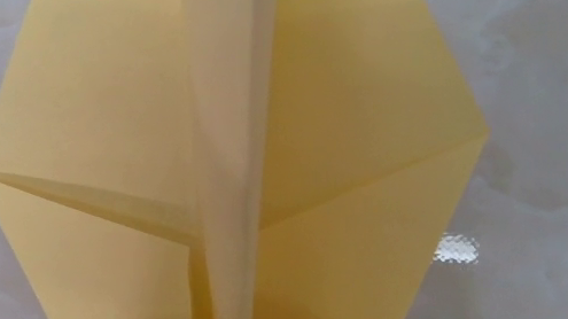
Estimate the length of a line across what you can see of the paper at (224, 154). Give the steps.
Actual size ~ 10.3 cm
Opposite edges: (7, 73), (438, 235)
Size in pixels = sqrt((438 - 7)**2 + (235 - 73)**2) = 460 px
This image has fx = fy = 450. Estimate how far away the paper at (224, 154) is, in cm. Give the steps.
Distance = focal length * actual size / size in pixels = 450 * 10.3 / 460 = 10.1 cm
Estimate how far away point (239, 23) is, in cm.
9.1
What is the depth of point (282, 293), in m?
0.10
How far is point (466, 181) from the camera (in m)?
0.10
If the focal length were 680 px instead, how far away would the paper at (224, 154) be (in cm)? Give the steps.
Distance = focal length * actual size / size in pixels = 680 * 10.3 / 460 = 15.2 cm
